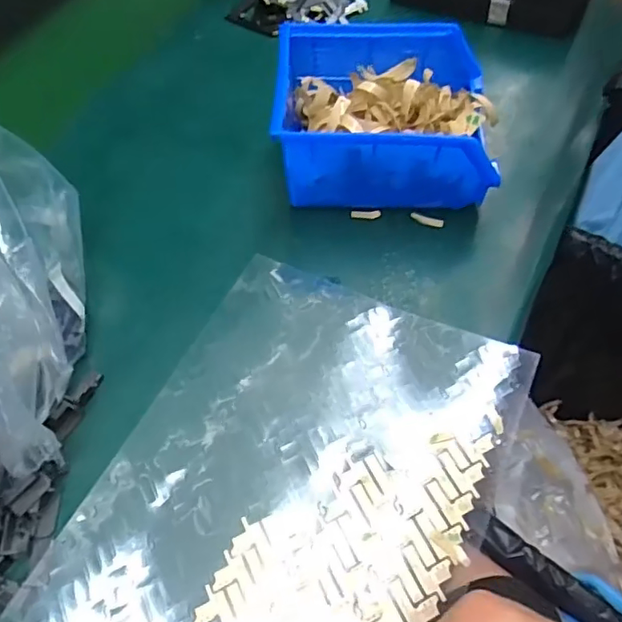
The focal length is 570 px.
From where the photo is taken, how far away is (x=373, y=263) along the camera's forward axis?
1.183 ft

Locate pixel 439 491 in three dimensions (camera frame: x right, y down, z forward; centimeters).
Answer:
(6.4, 9.0, 28.3)

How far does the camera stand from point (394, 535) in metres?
0.27

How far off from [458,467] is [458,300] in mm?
104

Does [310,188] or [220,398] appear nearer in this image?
[220,398]

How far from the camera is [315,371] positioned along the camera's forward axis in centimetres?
32.3

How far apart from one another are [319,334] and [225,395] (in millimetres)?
65

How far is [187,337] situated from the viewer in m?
0.33

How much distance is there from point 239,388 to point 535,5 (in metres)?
0.38

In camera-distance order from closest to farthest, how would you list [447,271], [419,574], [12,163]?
[419,574] → [12,163] → [447,271]

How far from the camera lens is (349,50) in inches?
14.81

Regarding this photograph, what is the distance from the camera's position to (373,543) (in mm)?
272

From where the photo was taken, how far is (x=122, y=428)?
306 millimetres

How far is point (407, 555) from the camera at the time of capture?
267 millimetres

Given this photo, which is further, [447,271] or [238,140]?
[238,140]

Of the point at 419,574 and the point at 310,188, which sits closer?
the point at 419,574

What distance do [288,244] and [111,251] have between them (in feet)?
0.38

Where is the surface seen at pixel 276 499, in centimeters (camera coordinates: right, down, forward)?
(-1.7, 9.5, 28.6)

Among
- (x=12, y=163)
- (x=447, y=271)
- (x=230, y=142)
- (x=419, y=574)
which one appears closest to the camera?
(x=419, y=574)

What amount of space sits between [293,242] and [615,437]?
55.8cm

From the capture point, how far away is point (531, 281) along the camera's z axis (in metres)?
0.34

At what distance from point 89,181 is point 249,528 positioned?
0.26 metres

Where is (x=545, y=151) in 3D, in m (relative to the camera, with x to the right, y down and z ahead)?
(0.169, -0.115, 0.409)
